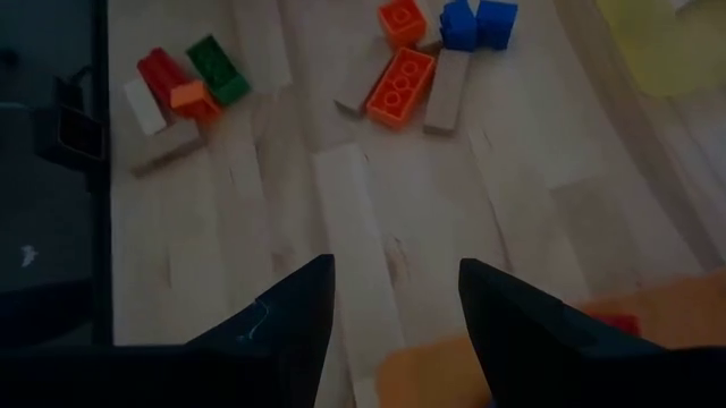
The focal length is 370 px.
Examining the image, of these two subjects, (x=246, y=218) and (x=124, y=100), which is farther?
(x=124, y=100)

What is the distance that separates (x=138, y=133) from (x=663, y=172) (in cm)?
46.0

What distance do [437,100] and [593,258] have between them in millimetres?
172

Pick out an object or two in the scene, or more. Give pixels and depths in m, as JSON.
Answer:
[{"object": "long tan plank", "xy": [362, 245], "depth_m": 0.297}]

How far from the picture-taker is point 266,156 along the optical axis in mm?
332

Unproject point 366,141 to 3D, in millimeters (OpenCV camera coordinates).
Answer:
(1, -56, 322)

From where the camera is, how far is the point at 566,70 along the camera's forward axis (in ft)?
1.02

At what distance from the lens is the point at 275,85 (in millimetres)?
352

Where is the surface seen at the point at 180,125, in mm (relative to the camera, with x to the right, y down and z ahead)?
(-171, -74, 337)

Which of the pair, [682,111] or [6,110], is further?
[6,110]

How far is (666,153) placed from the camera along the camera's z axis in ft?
0.93

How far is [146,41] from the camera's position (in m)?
0.39

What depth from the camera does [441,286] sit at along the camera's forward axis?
0.917ft

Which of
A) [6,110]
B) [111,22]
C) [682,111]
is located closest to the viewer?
[682,111]

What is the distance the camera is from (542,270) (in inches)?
10.72

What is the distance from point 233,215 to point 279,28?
7.73 inches

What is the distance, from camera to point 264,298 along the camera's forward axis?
7.6cm

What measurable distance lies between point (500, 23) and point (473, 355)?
26.3cm
